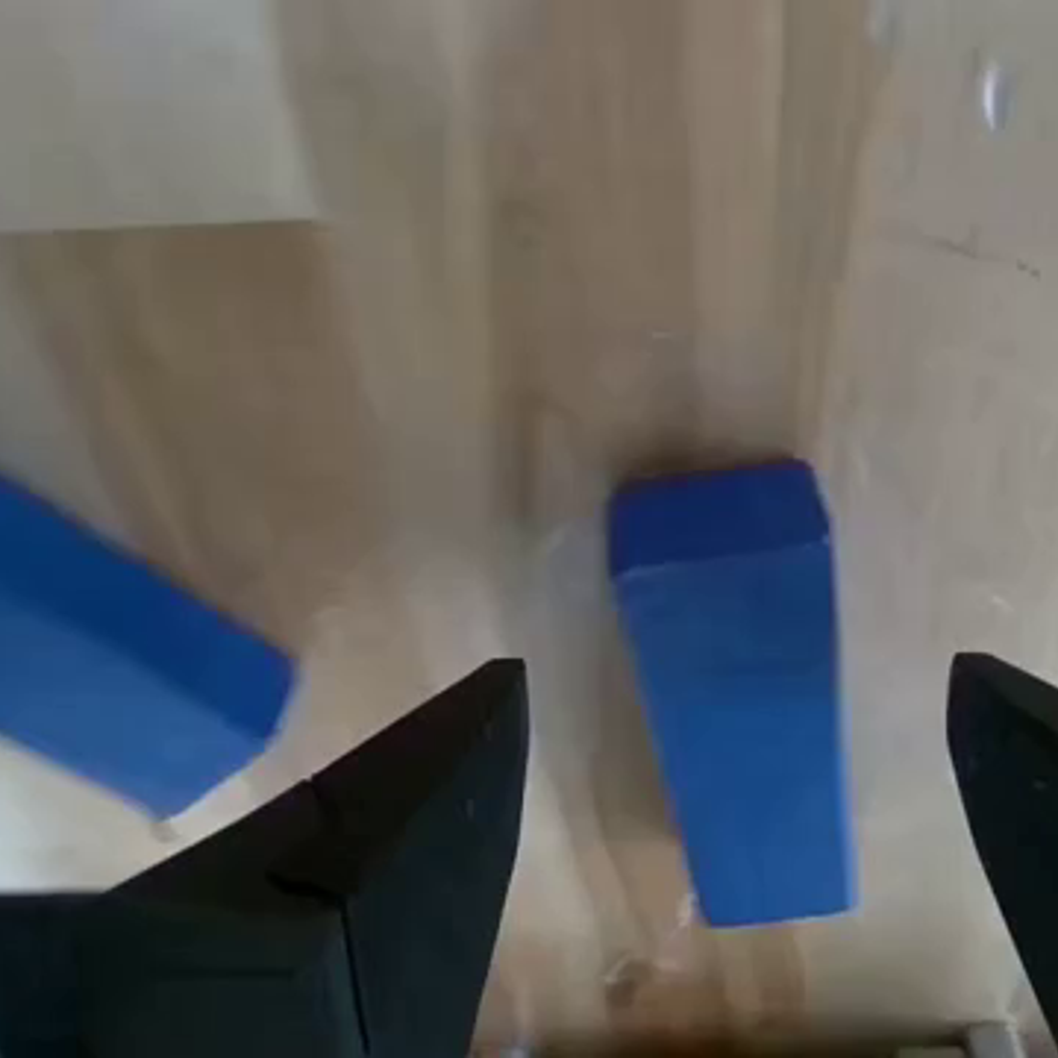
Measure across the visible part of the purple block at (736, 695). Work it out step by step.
Actual size ≈ 2.4 cm
Edge pixels: (643, 707), (839, 684)
Size in pixels = √((839 − 643)² + (707 − 684)²) = 197 px
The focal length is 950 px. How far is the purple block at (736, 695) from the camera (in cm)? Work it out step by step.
Distance = focal length × actual size ÷ size in pixels = 950 × 2.4 ÷ 197 = 11.6 cm
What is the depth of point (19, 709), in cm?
11.5
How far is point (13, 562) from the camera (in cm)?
10.7
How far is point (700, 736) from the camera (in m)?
0.120
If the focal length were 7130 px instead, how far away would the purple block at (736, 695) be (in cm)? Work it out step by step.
Distance = focal length × actual size ÷ size in pixels = 7130 × 2.4 ÷ 197 = 86.9 cm
